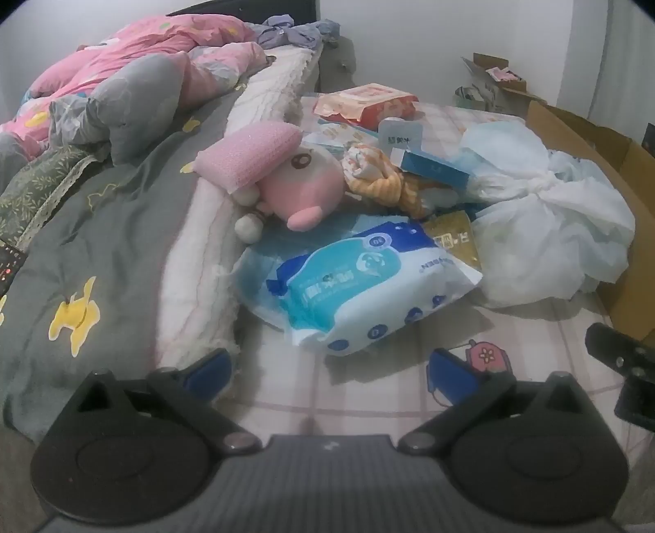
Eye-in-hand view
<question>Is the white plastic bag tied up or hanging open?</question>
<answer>Tied up</answer>
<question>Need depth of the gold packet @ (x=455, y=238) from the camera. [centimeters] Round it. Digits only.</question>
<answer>26</answer>
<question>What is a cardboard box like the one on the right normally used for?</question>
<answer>It is used for storing or shipping things.</answer>
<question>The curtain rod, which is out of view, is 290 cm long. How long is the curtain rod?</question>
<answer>290 cm</answer>
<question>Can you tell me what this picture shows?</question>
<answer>A two-jawed gripper faces a bed with rumpled bedding beside a checked surface holding a pink plush toy, soft packs, small boxes and a white plastic bag, with a cardboard box at the right.</answer>
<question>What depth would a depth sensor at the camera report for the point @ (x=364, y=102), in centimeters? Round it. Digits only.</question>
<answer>45</answer>
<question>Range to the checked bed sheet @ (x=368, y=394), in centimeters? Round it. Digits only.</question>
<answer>21</answer>
